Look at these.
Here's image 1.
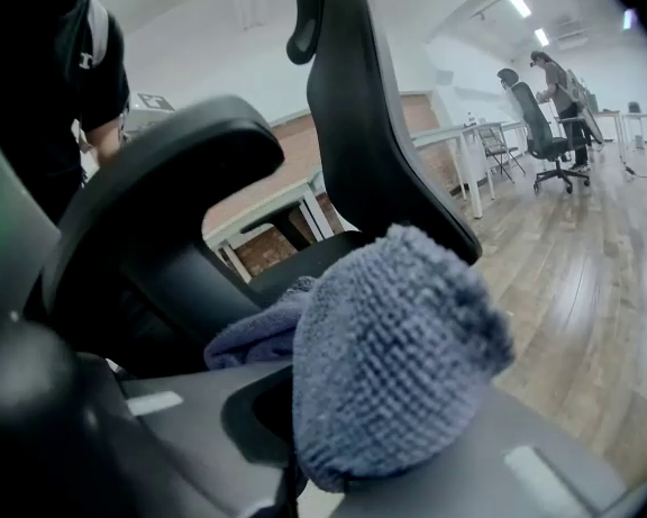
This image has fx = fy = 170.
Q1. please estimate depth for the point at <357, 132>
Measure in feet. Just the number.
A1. 0.8

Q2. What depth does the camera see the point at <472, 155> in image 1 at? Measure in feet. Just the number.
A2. 5.1

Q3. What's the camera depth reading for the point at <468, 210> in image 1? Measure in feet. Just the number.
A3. 4.3

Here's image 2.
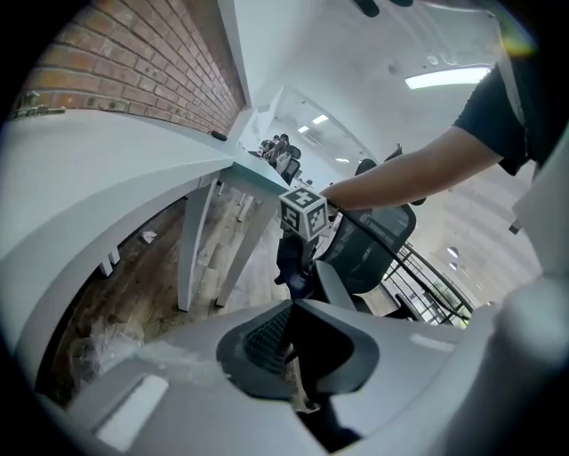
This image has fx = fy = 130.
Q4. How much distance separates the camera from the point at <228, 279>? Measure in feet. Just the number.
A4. 1.9

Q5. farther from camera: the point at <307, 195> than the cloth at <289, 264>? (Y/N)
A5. N

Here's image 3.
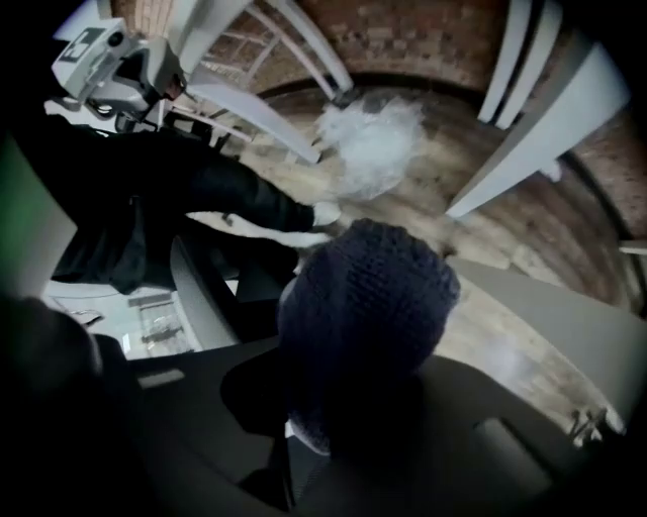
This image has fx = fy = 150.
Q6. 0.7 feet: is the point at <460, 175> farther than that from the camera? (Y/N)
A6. Y

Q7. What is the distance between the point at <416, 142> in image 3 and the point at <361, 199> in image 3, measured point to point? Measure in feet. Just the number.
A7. 1.1

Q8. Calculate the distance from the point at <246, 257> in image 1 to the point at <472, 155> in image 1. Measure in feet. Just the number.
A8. 9.5

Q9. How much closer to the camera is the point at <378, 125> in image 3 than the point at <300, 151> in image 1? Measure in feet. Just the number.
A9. 3.0

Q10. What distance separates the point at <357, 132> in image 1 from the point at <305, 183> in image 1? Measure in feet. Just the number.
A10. 2.4

